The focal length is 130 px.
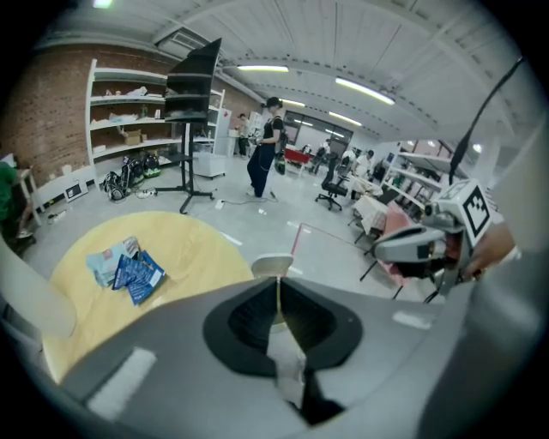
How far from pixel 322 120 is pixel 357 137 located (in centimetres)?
179.0

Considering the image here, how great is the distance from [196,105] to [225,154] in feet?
11.303

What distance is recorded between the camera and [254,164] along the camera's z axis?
75.58 inches

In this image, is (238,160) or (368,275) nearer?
(368,275)

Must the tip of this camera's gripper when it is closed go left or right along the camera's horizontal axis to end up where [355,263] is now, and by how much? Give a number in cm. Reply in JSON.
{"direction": "right", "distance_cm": 103.2}

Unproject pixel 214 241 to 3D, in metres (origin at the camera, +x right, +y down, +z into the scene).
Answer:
(-0.180, 0.083, 0.349)

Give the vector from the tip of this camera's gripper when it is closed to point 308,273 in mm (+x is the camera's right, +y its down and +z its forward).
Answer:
(312, 553, 1080)

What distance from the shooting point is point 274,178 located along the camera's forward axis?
3363 millimetres

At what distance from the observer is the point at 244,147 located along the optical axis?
4.406m

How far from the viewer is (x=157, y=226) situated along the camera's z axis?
0.314 metres

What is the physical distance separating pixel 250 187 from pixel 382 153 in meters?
6.469

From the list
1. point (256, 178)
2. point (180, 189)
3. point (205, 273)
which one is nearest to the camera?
point (205, 273)

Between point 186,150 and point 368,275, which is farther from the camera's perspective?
point 186,150

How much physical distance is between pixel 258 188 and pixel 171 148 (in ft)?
4.489

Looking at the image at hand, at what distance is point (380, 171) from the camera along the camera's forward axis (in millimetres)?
5059

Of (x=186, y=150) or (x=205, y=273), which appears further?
(x=186, y=150)

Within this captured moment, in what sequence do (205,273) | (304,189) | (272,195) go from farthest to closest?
(304,189)
(272,195)
(205,273)

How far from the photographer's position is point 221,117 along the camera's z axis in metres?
2.996

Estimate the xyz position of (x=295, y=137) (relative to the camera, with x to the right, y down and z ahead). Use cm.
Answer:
(91.0, -352.6, 551.7)

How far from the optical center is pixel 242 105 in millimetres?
4015

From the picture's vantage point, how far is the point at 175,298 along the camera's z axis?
0.196m

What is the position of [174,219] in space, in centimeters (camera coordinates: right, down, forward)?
(-33.5, 2.1, 36.3)

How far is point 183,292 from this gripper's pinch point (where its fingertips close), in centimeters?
25.7

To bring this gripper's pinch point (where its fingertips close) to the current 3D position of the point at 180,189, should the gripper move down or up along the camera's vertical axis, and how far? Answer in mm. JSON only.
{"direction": "up", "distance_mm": 379}

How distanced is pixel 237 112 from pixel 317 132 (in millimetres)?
3535

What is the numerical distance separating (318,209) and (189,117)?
2.466 meters

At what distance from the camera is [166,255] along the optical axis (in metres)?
0.261
